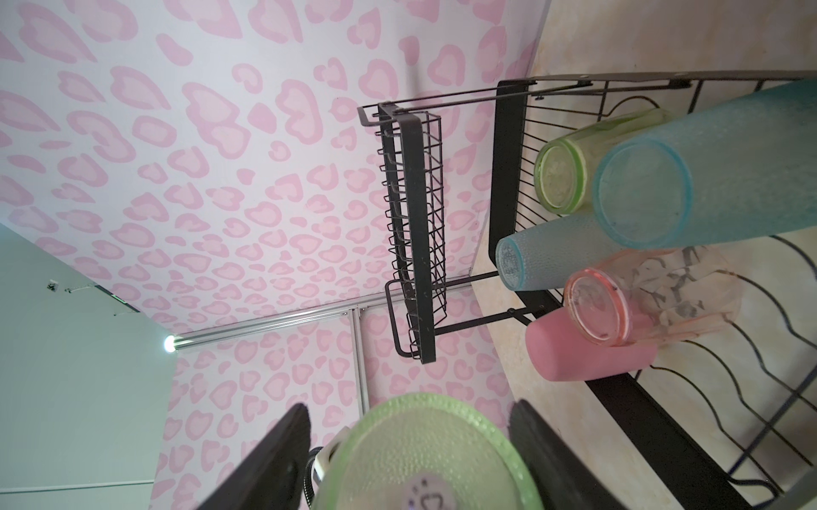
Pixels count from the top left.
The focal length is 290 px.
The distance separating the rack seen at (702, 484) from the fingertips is 31.7 centimetres.
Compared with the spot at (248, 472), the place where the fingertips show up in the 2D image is higher.
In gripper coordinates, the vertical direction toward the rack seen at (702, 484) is down.
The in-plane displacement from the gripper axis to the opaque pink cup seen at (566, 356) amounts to 15.7 centimetres to the right and 12.1 centimetres down.
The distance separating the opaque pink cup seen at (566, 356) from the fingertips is 24.9 centimetres.
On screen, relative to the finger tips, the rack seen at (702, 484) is lower.
